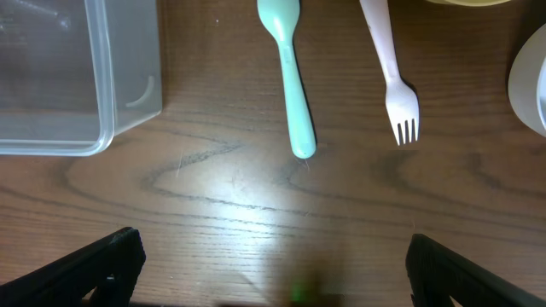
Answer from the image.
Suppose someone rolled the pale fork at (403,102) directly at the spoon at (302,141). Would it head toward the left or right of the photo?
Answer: left
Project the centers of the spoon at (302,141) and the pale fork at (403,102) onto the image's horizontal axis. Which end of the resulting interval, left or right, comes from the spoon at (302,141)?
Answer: left
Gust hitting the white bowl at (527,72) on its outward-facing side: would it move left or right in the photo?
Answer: left
